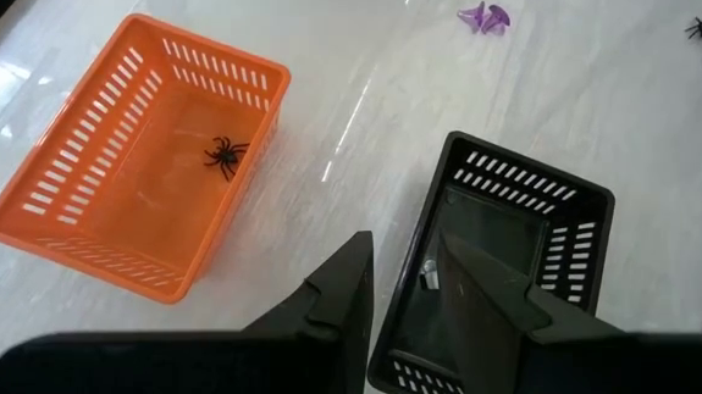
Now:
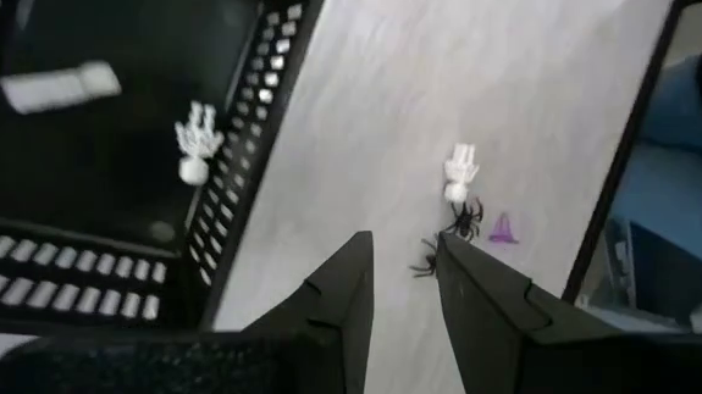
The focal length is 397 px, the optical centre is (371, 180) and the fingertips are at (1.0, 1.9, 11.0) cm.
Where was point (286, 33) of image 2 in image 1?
[582, 238]
